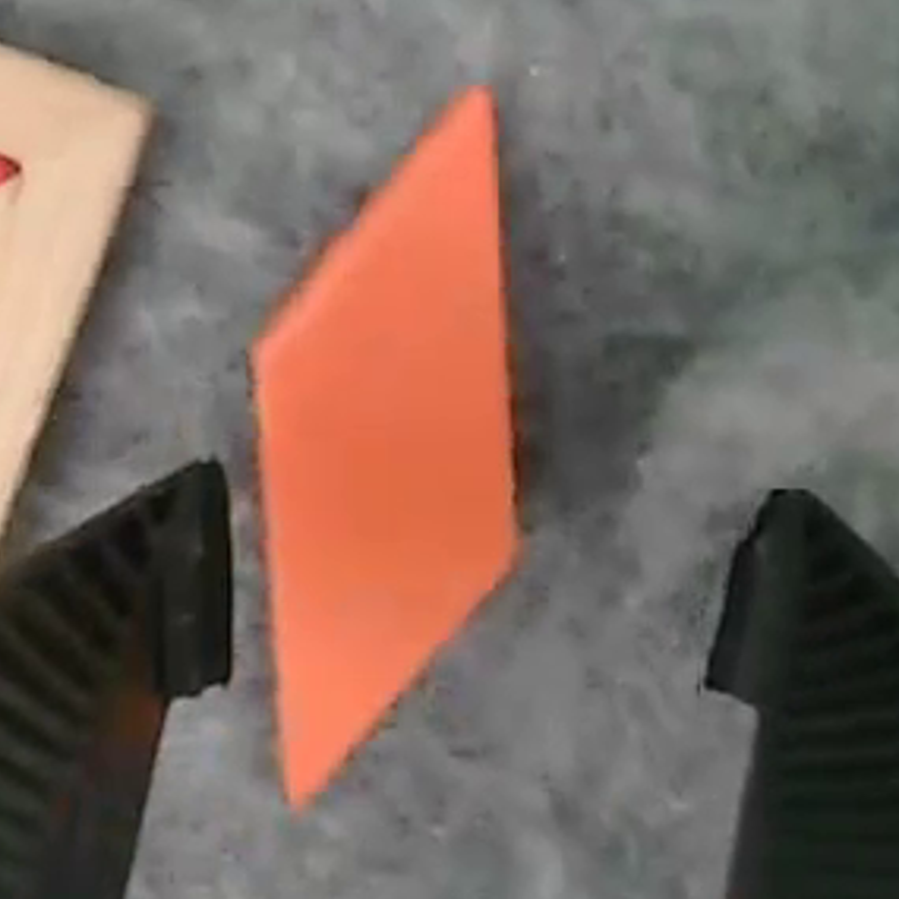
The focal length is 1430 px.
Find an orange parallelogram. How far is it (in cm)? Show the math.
Location: (389, 446)
Endpoints: (256, 453), (511, 439)
Apparent span = sqrt((511 - 256)**2 + (453 - 439)**2) = 255 px
Actual span ~ 2.6 cm
Distance from the camera = focal length * actual span / apparent span = 1430 * 2.6 / 255 = 14.6 cm
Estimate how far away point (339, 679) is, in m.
0.144
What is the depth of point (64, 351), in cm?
14.0
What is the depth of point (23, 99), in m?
0.135
